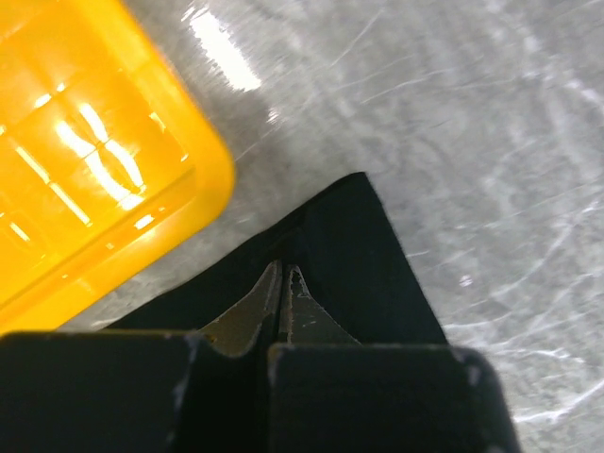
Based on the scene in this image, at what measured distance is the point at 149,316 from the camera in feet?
0.625

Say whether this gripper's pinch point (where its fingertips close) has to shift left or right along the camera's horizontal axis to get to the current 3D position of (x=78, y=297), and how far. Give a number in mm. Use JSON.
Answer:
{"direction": "left", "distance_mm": 72}

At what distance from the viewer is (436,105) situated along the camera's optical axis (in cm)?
18.7

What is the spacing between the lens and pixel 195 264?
0.188 m

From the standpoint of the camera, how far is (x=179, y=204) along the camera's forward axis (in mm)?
122

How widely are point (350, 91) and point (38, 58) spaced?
0.449 ft

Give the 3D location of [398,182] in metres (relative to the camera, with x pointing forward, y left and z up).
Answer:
(0.196, -0.052, 0.025)

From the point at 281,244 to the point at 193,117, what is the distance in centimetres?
9.2

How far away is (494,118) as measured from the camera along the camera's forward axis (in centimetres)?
19.4

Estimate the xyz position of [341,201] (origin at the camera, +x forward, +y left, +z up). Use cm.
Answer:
(19.2, -2.1, 1.4)

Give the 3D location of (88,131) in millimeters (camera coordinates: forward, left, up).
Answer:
(164, 95, 44)

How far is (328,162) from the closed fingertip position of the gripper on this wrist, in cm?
6.6

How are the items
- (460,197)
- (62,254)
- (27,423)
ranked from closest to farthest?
(27,423)
(62,254)
(460,197)

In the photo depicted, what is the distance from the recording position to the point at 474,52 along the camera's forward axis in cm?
18.3

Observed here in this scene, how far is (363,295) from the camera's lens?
0.690 feet

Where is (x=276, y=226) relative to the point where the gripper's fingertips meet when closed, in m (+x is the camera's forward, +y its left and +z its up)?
(0.041, 0.006, 0.019)

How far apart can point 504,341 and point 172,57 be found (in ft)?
0.828

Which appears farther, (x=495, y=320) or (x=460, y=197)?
(x=495, y=320)

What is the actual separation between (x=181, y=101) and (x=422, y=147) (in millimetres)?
128

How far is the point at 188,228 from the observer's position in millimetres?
125

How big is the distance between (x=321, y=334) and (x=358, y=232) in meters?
0.124

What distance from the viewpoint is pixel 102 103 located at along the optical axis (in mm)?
162

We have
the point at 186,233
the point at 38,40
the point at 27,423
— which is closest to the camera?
the point at 27,423

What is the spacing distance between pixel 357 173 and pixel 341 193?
1.3 cm

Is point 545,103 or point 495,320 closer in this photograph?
point 545,103

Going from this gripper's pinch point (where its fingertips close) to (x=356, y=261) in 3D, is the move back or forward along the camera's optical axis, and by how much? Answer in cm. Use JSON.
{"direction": "forward", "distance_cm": 5.4}

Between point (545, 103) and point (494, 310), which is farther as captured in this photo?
point (494, 310)
